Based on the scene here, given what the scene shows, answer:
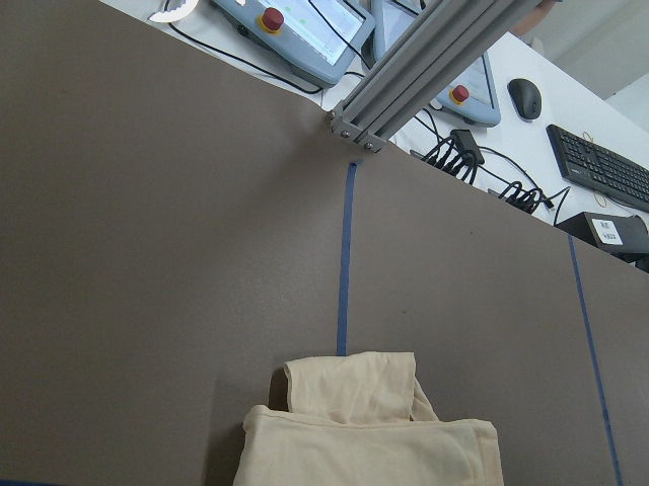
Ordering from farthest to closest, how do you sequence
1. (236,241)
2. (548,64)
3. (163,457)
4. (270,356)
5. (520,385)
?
(548,64), (520,385), (236,241), (270,356), (163,457)

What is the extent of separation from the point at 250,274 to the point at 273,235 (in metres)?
0.05

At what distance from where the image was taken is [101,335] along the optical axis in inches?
12.74

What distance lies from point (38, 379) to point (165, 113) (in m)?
0.24

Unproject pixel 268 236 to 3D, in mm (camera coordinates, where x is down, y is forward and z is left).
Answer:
(-8, 427, 52)

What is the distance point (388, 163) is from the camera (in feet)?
1.82

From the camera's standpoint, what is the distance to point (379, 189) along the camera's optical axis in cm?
53.1

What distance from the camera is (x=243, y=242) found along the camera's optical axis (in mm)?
412

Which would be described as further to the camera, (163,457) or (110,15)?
(110,15)

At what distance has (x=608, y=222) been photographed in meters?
0.88

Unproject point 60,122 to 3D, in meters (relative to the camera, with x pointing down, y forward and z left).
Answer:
(-0.097, 0.369, 0.207)

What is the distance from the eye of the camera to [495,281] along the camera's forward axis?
57.4cm

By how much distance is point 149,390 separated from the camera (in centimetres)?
32.6

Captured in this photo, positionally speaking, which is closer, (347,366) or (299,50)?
(347,366)

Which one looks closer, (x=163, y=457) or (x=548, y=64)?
(x=163, y=457)

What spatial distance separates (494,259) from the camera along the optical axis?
590 millimetres

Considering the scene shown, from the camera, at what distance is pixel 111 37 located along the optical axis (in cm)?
42.5

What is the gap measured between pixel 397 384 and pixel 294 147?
0.25 metres

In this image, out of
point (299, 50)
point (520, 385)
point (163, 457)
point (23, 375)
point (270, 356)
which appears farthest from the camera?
point (299, 50)

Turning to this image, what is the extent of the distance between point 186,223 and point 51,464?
19.2 cm

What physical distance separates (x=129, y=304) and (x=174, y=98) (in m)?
0.20

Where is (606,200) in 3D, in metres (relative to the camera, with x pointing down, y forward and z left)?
(-0.102, 1.069, -0.640)

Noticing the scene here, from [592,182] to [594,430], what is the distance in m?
0.65
